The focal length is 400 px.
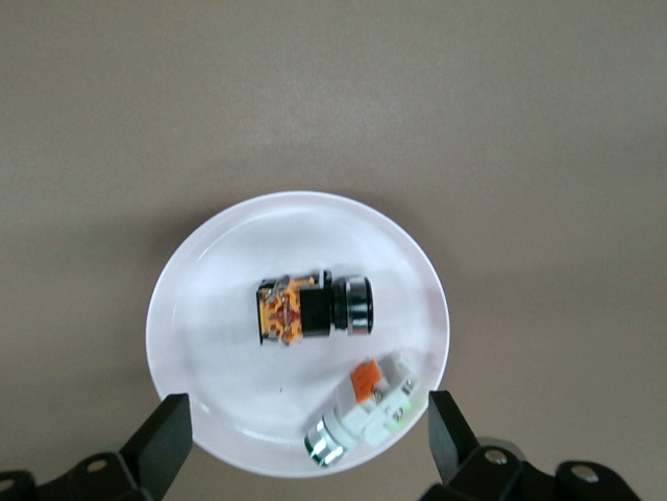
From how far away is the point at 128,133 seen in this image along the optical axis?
0.23 metres

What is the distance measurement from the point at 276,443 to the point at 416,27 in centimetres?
27.7

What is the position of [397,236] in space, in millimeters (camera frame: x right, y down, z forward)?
(38, -10, 248)

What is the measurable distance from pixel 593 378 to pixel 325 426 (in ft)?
0.66

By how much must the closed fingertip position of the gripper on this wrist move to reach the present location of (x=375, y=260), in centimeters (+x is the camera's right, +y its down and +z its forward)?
(3.6, -5.5, 9.1)

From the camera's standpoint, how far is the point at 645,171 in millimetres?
267

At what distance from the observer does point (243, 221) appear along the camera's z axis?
0.792ft

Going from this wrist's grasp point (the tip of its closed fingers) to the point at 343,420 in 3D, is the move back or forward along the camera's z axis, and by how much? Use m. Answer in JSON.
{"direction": "forward", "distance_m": 0.078}

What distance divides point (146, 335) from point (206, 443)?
3.18 inches

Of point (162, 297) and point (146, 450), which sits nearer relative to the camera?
point (146, 450)

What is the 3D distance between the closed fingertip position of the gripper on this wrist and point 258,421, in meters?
0.12

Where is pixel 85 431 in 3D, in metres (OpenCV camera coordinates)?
(-0.164, 0.118, 0.263)

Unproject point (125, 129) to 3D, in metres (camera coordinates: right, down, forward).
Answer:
(-0.122, -0.071, 0.232)

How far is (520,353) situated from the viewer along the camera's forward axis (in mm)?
284

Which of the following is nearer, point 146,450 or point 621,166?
point 146,450

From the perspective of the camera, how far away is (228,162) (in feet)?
0.79

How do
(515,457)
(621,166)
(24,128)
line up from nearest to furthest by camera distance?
1. (515,457)
2. (24,128)
3. (621,166)

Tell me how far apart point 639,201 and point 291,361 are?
0.26m

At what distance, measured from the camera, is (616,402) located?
0.983 ft

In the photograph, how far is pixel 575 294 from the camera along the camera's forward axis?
0.28 metres

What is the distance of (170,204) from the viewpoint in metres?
0.24

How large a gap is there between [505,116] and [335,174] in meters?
0.11

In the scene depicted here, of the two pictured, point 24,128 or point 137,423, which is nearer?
point 24,128

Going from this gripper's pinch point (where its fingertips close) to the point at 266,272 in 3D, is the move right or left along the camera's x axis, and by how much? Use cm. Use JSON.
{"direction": "left", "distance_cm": 3.2}

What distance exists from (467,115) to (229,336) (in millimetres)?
203

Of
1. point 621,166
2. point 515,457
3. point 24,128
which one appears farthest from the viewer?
point 621,166

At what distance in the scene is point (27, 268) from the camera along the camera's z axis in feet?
0.79
